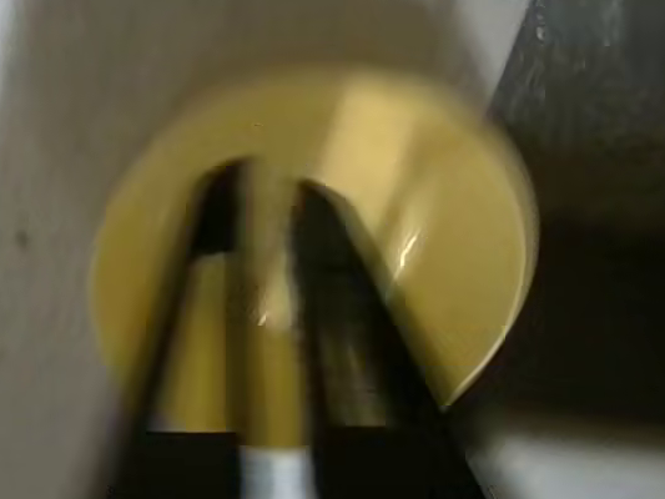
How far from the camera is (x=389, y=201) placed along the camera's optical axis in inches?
10.06

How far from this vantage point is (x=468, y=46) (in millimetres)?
261

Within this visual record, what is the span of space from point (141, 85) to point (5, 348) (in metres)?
0.109

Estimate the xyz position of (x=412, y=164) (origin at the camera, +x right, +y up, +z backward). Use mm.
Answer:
(23, 25, -248)

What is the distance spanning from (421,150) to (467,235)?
29mm

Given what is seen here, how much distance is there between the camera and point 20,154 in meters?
0.244

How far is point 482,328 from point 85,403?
14.4cm

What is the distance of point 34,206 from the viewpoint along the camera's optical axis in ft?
0.830

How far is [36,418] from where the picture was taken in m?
0.290

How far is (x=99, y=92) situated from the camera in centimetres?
24.1

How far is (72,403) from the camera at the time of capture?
0.955ft

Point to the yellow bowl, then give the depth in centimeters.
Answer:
(448,241), 25.4 centimeters

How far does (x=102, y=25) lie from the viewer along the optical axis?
23.1cm

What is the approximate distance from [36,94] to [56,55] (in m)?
0.014

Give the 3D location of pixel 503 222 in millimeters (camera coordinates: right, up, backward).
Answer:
(48, 8, -245)
